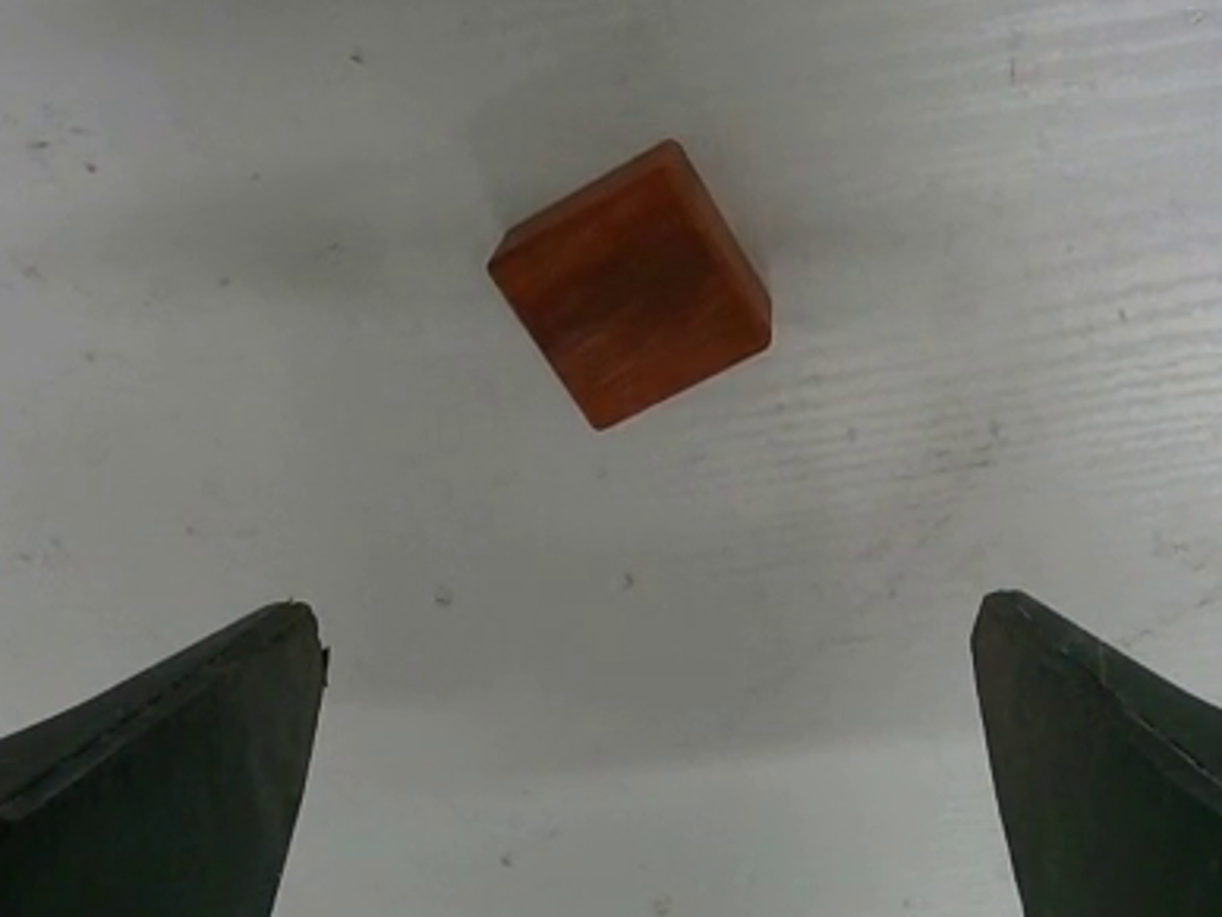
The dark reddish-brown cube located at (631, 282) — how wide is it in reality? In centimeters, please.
3.1 cm
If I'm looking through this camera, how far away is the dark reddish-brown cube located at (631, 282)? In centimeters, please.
17.0 cm
